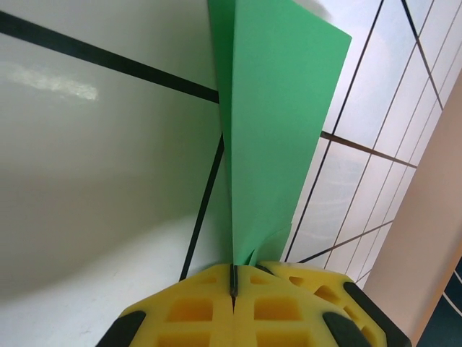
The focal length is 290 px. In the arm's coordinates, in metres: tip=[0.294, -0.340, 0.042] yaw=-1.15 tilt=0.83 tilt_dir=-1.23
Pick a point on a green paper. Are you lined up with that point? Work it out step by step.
Green paper: at (279, 58)
Spot straight below the gripper: (175, 235)
Error right in the picture ≈ 0.055 m
Error up in the picture ≈ 0.060 m
Picture right, in the arm's axes = (cos(yaw), sin(yaw)) = (cos(-1.15), sin(-1.15)) = (0.408, -0.913)
Picture up, in the arm's axes = (-sin(yaw), cos(yaw)) = (0.913, 0.408)
Move = error right × picture right + error up × picture up = 0.055 × (0.408, -0.913) + 0.060 × (0.913, 0.408) = (0.077, -0.026) m
Target = tip + move = (0.294, -0.340) + (0.077, -0.026) = (0.371, -0.366) m
Distance to move = √(0.077² + (-0.026)²) = 0.081 m
Lined up (within 0.02 m)? 0.081 ≥ 0.02, so no
